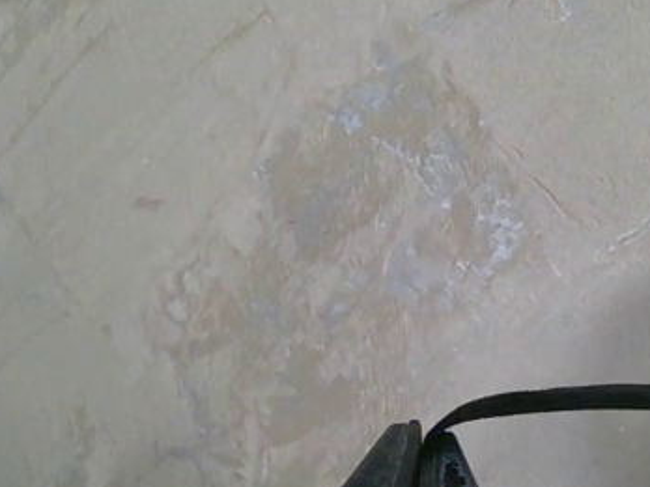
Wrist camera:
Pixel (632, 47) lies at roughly 7.8 inches from the camera.
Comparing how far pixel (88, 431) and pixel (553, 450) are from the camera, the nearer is pixel (553, 450).
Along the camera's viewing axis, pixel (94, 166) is 12.5 inches out.
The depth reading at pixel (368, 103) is 9.7 inches.
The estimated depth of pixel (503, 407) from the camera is 8.5 inches.
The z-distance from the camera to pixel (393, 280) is 9.4 inches.
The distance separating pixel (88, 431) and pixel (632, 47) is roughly 9.3 inches.
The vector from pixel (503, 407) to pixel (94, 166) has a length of 7.2 inches.
